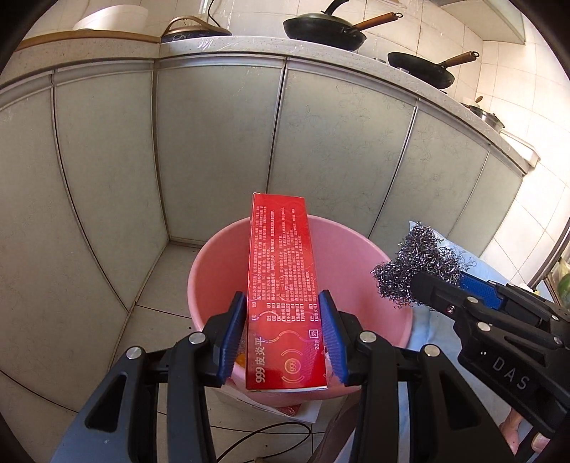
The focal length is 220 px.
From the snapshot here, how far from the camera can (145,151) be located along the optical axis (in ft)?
1.713

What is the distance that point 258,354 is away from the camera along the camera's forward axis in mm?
98

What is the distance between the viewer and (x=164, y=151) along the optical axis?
1.915ft

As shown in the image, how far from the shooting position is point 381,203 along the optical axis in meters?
0.696

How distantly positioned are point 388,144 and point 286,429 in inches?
33.74

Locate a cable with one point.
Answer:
(270, 434)

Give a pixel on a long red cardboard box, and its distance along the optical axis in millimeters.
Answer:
[281, 270], 128 millimeters

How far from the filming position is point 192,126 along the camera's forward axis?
54.1cm

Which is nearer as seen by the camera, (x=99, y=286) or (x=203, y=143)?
(x=99, y=286)

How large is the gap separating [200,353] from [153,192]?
724 millimetres

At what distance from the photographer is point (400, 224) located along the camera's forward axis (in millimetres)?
751

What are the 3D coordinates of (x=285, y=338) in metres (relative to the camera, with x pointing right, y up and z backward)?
(0.001, -0.049, -0.105)

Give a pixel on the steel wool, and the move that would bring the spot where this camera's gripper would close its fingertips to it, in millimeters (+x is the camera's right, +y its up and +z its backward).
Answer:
(409, 263), offset (84, 20, 1)

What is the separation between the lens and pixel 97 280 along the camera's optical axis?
1.264 feet

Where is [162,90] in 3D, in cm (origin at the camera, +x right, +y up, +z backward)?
(-35.5, 44.4, -45.5)

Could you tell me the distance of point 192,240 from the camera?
821 millimetres

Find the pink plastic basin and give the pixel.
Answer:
[213,278]

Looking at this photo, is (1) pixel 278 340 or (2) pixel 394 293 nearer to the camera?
(1) pixel 278 340

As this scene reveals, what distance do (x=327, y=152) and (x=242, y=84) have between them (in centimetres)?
31.4

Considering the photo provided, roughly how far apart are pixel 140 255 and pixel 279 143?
556 mm
